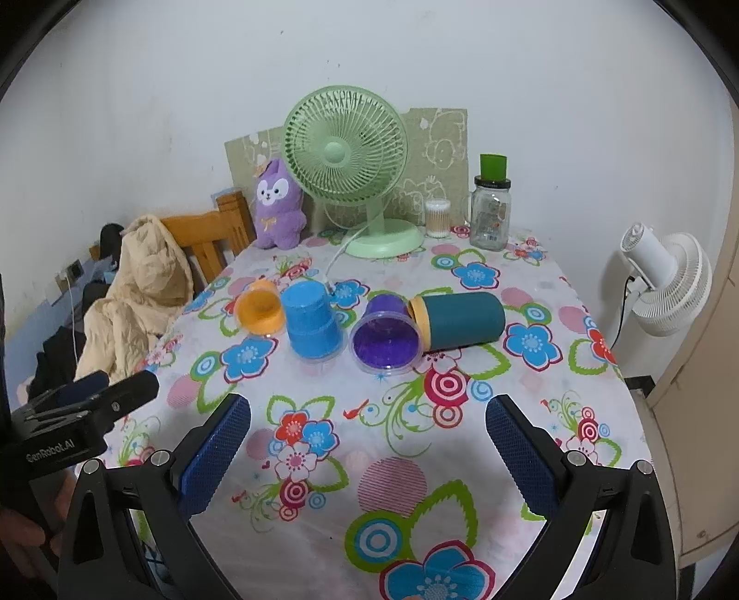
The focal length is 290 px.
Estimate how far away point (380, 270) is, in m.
0.499
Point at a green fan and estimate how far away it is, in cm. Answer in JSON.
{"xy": [345, 140], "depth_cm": 37.6}
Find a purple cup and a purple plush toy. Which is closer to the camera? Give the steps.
Purple cup: at (386, 338), depth ~ 32.9 cm
Purple plush toy: at (281, 219), depth ~ 59.8 cm
Comparison: 32.9 < 59.8
Closer: purple cup
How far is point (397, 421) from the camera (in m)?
0.264
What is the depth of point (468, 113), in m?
0.474
